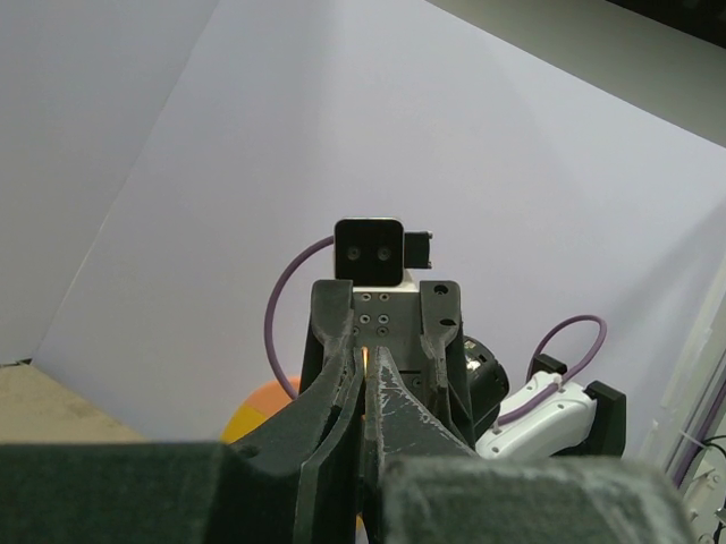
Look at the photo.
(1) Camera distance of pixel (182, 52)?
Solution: 90.7 cm.
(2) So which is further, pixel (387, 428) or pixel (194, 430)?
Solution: The more distant is pixel (194, 430).
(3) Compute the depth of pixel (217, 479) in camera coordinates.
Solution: It's roughly 3.3 cm from the lens.
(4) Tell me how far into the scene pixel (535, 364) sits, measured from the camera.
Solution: It's roughly 49.7 cm from the lens.
